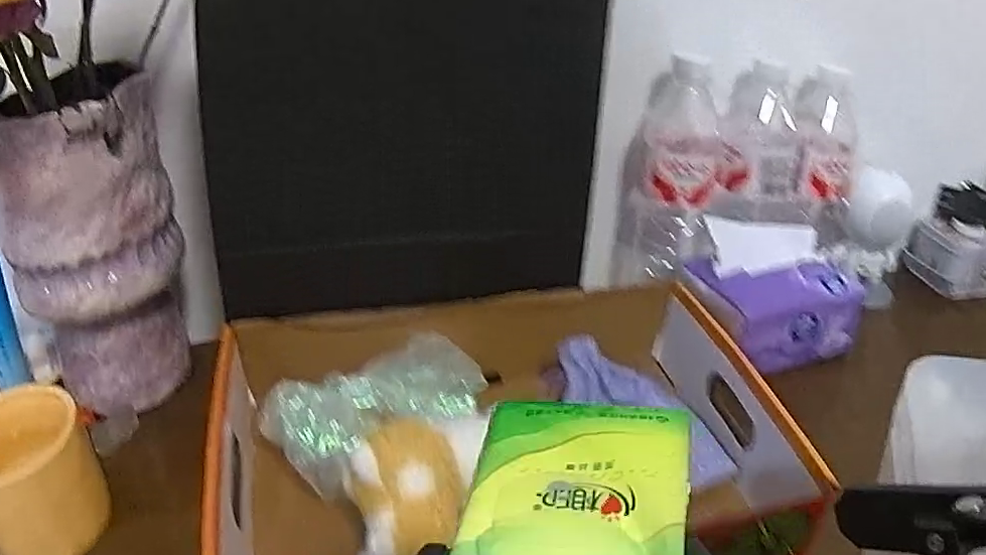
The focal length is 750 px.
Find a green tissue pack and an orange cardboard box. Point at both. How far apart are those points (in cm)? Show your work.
Green tissue pack: pixel (570, 519), depth: about 14.7 cm
Orange cardboard box: pixel (223, 483), depth: about 37.3 cm
Gap across the image: about 18.6 cm
Depth gap = 37.3 - 14.7 = 22.6 cm
Straight-line distance = sqrt(gap across the image^2 + depth gap^2) = sqrt(18.6^2 + 22.6^2) = 29.3 cm
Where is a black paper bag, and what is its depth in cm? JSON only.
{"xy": [404, 121], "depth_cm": 43.8}
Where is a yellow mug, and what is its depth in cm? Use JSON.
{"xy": [26, 478], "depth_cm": 34.4}
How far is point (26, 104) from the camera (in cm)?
34.1
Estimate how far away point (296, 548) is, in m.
0.422
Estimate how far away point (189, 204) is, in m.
0.526
